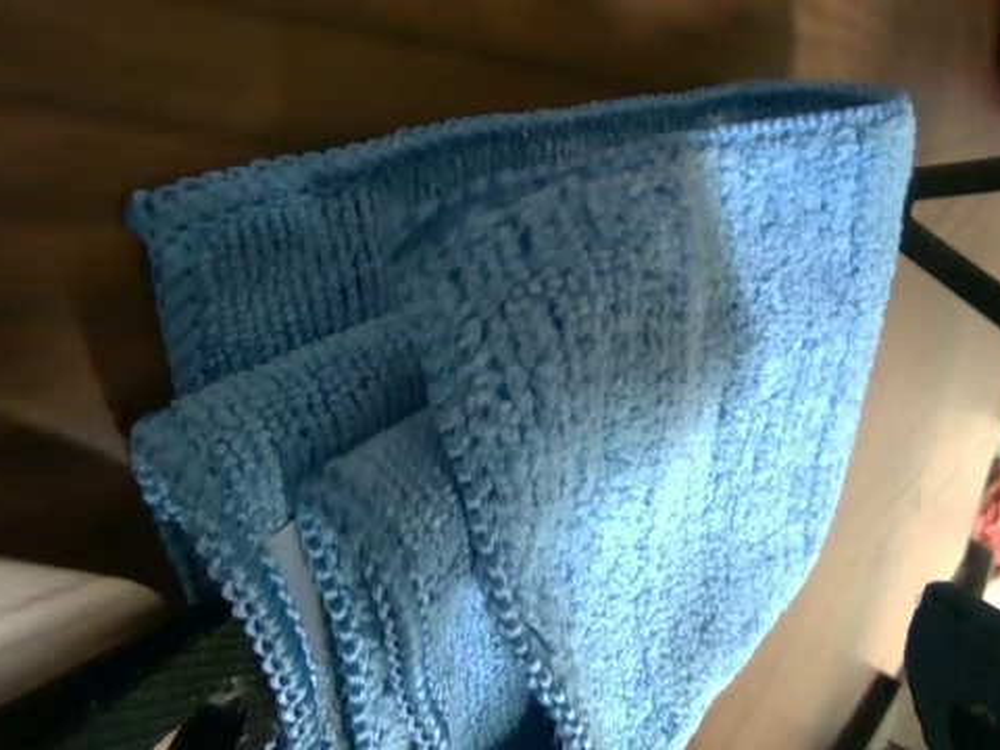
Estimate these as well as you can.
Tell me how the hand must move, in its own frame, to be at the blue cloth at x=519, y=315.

left: 0.8 centimeters, up: 4.2 centimeters, forward: 0.8 centimeters

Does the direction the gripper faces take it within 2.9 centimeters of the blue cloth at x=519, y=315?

no

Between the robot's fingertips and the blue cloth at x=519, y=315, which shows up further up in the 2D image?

the blue cloth at x=519, y=315

